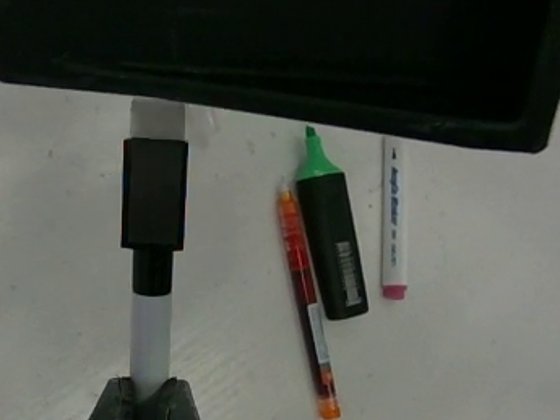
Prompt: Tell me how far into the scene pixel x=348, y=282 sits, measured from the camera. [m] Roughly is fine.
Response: 0.32 metres

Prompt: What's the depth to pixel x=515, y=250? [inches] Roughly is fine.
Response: 16 inches

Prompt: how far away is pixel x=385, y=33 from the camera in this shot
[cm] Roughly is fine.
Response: 9 centimetres

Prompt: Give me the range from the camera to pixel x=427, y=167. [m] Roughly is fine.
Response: 0.39 metres

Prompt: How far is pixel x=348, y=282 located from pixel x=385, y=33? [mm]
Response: 247 millimetres

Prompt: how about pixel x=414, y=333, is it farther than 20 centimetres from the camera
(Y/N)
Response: Y

